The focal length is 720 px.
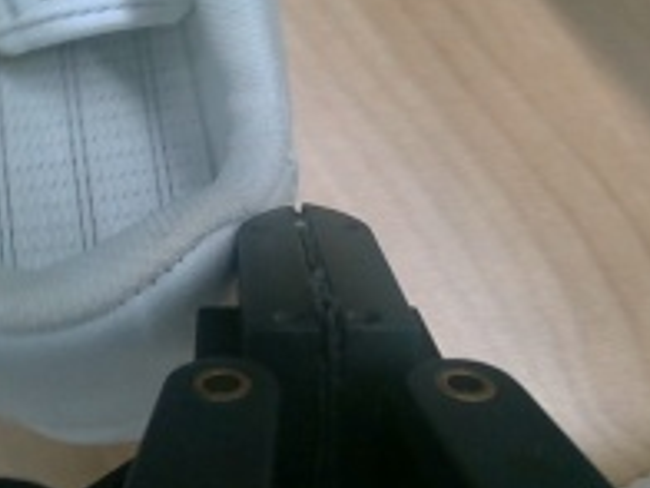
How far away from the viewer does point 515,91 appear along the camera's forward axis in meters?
0.207

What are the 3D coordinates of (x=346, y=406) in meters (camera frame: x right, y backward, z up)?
(0.002, -0.081, -0.018)

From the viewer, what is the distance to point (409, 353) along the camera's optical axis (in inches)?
3.26

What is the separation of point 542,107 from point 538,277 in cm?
4.8

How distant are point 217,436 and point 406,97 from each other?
153 mm

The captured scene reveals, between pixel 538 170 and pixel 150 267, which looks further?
pixel 538 170

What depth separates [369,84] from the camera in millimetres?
202

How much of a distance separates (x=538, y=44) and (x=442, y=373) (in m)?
0.159

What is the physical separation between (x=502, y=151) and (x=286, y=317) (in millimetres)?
135

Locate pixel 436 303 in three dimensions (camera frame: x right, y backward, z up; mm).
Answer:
(28, -192, -15)

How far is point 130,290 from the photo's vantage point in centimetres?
11.6

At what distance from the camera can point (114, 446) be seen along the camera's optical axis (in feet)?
0.571

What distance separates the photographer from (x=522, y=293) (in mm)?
196

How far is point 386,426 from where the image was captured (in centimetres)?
7.9

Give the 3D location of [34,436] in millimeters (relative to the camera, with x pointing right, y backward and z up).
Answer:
(-72, -172, -48)

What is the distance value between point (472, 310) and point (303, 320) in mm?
117

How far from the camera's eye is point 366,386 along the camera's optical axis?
0.081m

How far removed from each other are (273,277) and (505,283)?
0.380 feet

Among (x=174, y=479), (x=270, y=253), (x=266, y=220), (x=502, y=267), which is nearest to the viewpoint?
(x=174, y=479)

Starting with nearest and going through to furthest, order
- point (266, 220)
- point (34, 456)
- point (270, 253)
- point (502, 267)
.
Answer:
point (270, 253)
point (266, 220)
point (34, 456)
point (502, 267)

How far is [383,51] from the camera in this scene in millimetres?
205

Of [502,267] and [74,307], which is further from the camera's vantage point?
[502,267]

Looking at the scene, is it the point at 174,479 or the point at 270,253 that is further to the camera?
the point at 270,253
